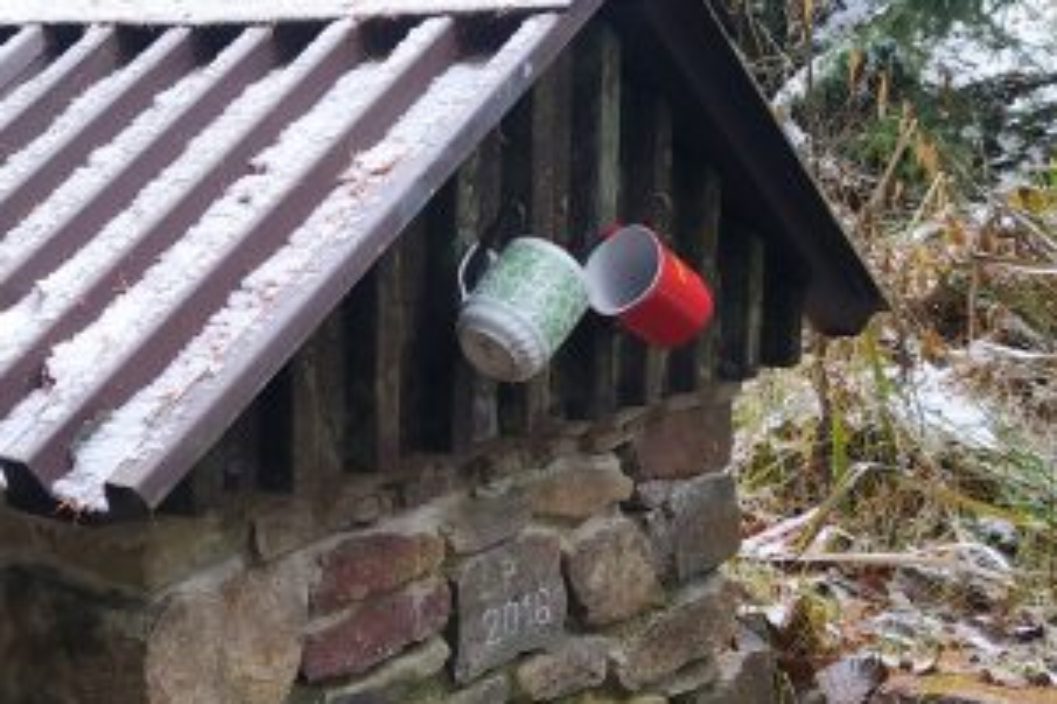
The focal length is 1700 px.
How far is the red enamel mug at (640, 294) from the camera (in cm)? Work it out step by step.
Edge pixels: (596, 245), (695, 339)
True size ≈ 22.9 cm
Size in the image = √((695 - 596)² + (339 - 245)²) = 137 px
Depth = focal length · true size / size in the image = 1700 · 22.9 / 137 = 284.2 cm
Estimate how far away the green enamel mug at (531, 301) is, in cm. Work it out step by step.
Edge pixels: (523, 236), (523, 383)
True size ≈ 22.9 cm
Size in the image = 383 - 236 = 147 px
Depth = focal length · true size / size in the image = 1700 · 22.9 / 147 = 264.8 cm
